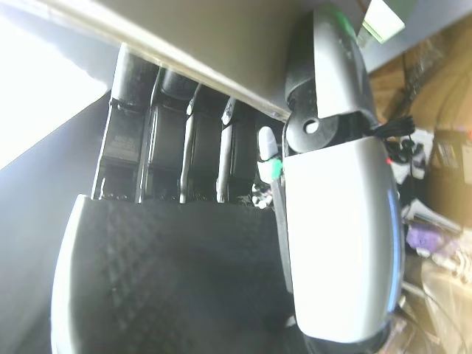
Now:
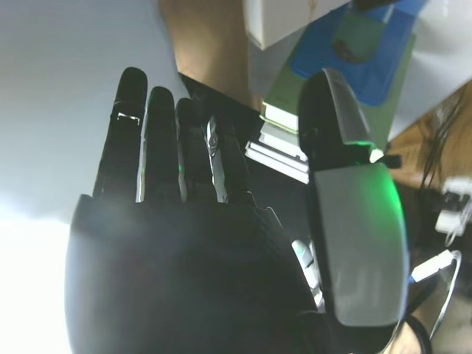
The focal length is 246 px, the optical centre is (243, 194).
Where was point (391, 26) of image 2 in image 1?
out of view
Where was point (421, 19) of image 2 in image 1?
out of view
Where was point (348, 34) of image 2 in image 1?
out of view
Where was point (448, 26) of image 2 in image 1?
out of view
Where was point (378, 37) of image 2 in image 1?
out of view
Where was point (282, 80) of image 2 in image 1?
out of view
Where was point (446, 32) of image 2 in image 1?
out of view
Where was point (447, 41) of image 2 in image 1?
out of view
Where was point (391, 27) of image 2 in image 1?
out of view
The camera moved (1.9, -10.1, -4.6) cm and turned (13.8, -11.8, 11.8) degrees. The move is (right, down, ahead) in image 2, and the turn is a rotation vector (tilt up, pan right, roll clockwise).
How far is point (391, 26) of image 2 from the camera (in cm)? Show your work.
Same point in image 1: out of view, so can't triangulate
Depth by eye ≈ 37.2 cm
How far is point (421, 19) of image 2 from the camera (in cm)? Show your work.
Same point in image 1: out of view, so can't triangulate
Depth by eye ≈ 36.5 cm
